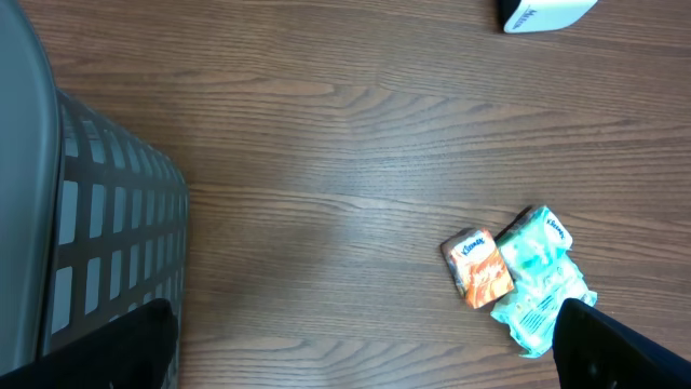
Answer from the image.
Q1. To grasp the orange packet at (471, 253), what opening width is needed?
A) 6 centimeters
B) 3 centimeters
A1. A

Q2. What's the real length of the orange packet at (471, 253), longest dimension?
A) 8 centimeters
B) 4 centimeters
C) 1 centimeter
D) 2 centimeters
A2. A

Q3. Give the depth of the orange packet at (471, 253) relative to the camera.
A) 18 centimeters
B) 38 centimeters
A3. B

